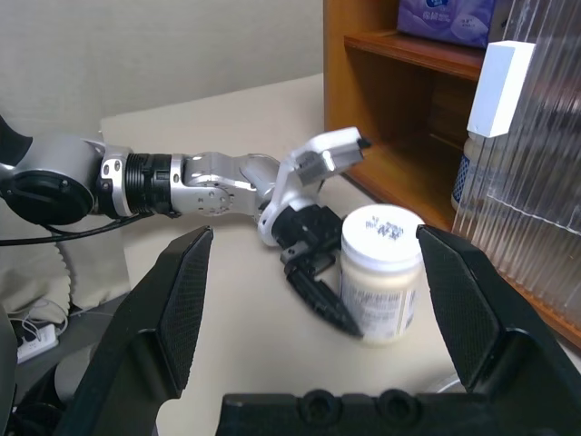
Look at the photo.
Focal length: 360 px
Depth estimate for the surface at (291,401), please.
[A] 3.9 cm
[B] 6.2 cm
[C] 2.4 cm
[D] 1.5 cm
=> B
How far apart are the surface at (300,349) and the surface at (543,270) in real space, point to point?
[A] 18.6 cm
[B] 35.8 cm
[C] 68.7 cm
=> A
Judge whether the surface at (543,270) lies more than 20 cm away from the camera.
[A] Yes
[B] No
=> A
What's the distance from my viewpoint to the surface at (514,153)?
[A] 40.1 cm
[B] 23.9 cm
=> B
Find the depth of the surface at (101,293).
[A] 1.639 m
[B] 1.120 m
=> B
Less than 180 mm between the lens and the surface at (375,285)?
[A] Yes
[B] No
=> B
